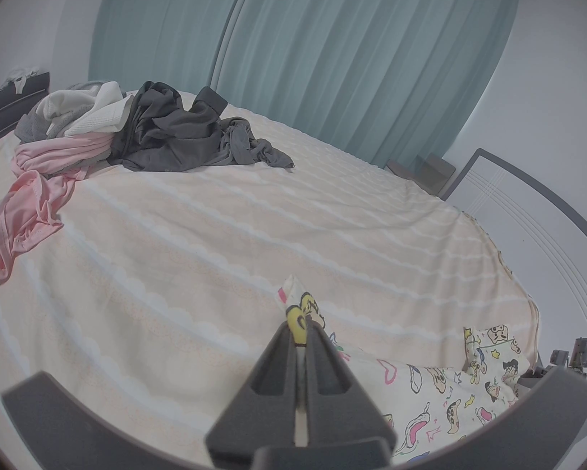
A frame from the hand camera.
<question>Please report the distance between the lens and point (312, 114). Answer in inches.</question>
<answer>42.3 in.</answer>
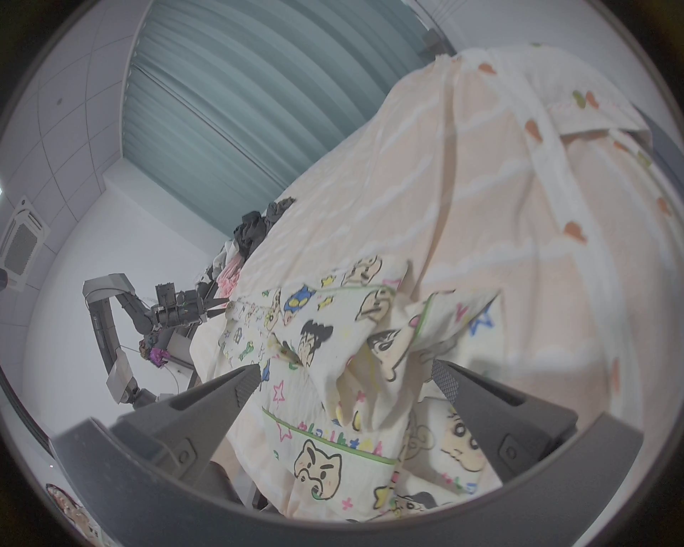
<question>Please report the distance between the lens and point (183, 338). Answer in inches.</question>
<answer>80.0 in.</answer>
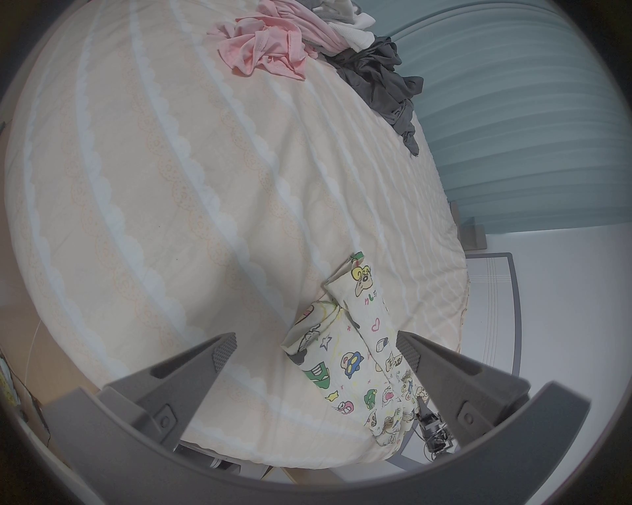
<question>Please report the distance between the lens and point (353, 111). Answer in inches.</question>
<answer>11.4 in.</answer>
